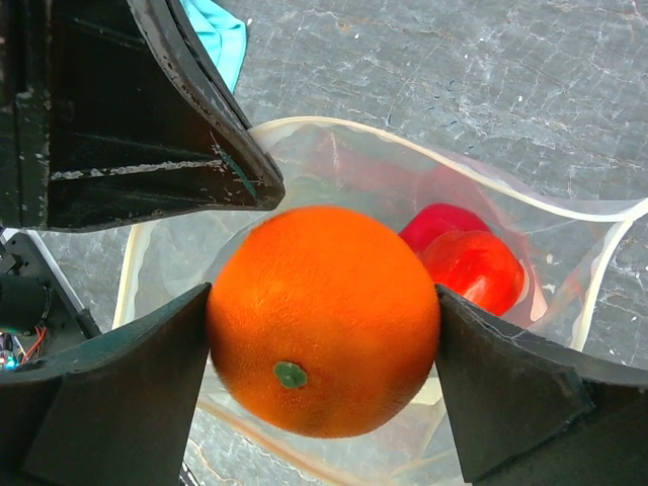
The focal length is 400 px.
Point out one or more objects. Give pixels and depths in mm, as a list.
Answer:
- red fruit [471,267]: 226 mm

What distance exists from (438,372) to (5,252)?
21.83 inches

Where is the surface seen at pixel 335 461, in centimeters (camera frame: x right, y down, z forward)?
(1.0, 18.8, 34.0)

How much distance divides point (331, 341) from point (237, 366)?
31 mm

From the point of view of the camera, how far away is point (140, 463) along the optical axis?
90 mm

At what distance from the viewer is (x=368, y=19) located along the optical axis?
1.454ft

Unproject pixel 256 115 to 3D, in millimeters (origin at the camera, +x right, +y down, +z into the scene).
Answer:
(-76, -146, 449)

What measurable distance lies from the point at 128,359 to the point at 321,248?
0.188 ft

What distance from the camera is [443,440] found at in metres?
0.324

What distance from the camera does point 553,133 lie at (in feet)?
1.188

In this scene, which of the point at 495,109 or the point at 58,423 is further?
the point at 495,109

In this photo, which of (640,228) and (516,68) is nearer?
(640,228)

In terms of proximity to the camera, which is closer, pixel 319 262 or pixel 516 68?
pixel 319 262

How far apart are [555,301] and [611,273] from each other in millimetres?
50

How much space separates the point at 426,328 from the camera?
4.61 inches

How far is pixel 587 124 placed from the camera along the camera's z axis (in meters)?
0.356

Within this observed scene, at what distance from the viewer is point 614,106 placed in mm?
354

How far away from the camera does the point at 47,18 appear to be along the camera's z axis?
6.6cm
